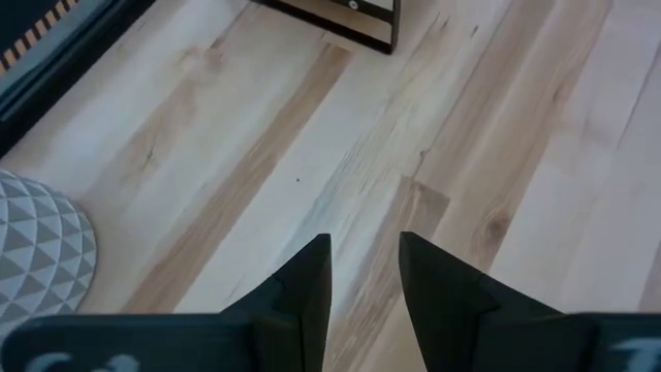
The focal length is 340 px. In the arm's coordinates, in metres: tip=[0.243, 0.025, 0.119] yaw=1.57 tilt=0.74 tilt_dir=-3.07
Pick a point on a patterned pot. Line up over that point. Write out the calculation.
Patterned pot: at (46, 234)
Where the gripper would land: (361, 289)
Gap right in the image: about -0.205 m
Gap up in the image: about 0.032 m
Image right, in the arm's axes = (cos(yaw), sin(yaw)) = (cos(1.57), sin(1.57)) = (0.001, 1.000)
Image up, in the arm's axes = (-sin(yaw), cos(yaw)) = (-1.000, 0.001)
Move = gap right * image right + gap up * image up = -0.205 * (0.001, 1.000) + 0.032 * (-1.000, 0.001) = (-0.032, -0.205) m
New position = tip + move = (0.243, 0.025) + (-0.032, -0.205) = (0.211, -0.180) m
Distance to move = sqrt((-0.032)^2 + (-0.205)^2) = 0.207 m
Lined up before moving (within 0.02 m)? 0.207 >= 0.02, so no
